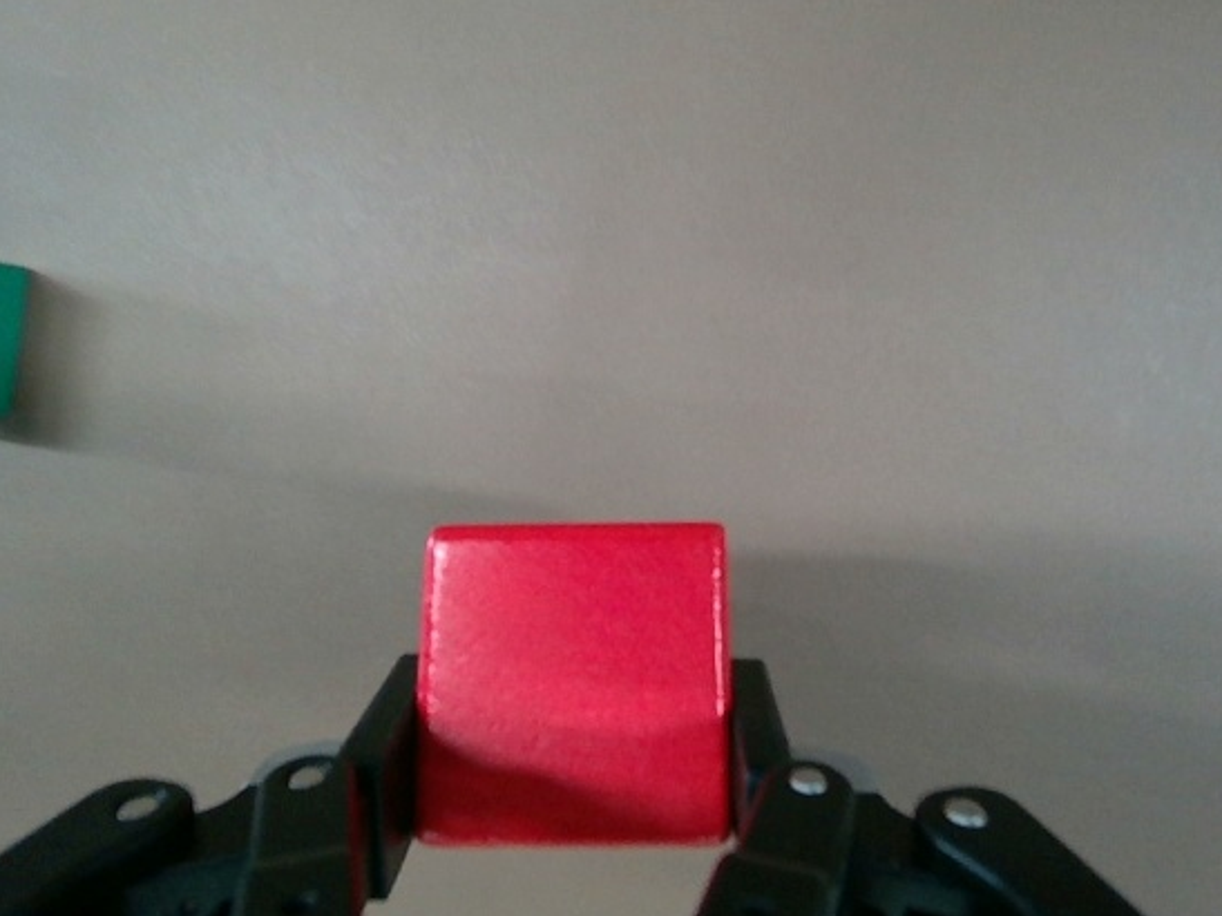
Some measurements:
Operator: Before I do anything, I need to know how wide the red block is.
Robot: Approximately 1.9 inches
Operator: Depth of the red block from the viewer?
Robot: Approximately 5.2 inches
